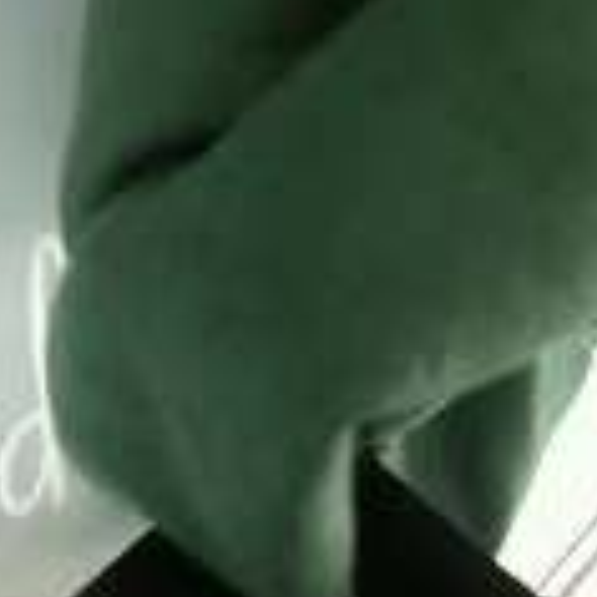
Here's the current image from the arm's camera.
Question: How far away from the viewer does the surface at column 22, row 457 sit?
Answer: about 17.9 centimeters

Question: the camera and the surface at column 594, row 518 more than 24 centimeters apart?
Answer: yep

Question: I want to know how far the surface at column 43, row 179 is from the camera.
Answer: about 16.0 centimeters

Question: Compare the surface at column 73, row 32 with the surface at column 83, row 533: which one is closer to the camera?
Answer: the surface at column 73, row 32

